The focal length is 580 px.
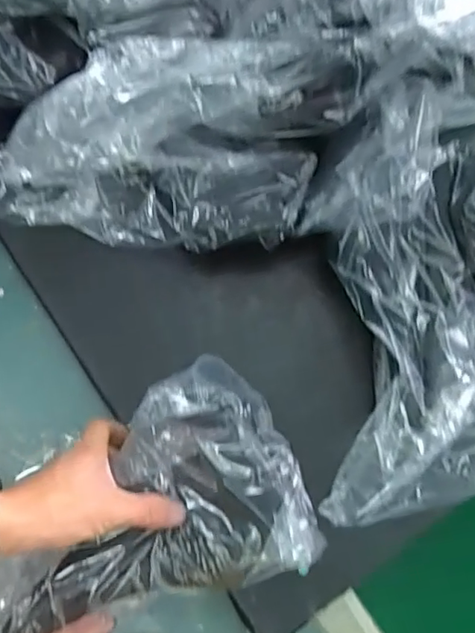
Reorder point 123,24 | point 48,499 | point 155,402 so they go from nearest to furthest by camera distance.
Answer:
point 48,499
point 155,402
point 123,24

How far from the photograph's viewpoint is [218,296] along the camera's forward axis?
0.557 metres

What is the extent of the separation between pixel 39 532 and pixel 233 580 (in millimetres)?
147

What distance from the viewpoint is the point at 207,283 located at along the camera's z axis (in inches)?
21.90

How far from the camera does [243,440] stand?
1.361 feet

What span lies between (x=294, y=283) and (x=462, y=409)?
0.186 m

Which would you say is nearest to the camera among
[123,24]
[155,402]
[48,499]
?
[48,499]

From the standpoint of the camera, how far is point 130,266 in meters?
0.553

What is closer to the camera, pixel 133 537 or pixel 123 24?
pixel 133 537

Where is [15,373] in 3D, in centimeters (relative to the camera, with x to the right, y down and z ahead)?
(-21.4, 5.5, 54.5)

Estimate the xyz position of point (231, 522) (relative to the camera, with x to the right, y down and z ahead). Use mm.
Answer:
(-4, 148, 406)

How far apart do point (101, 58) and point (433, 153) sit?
28.9 cm

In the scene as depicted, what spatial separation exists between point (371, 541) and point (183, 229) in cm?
31.5

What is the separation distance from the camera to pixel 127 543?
414 millimetres

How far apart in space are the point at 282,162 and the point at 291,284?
109 millimetres

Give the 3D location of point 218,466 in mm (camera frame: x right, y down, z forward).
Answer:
(-14, 107, 406)

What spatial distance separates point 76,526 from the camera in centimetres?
37.6

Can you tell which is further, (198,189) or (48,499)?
(198,189)

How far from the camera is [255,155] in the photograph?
537mm

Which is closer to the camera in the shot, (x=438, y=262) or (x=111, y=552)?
(x=111, y=552)

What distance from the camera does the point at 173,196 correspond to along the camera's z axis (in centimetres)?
52.2

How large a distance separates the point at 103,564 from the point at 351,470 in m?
0.217

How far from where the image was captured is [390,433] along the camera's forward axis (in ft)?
1.565
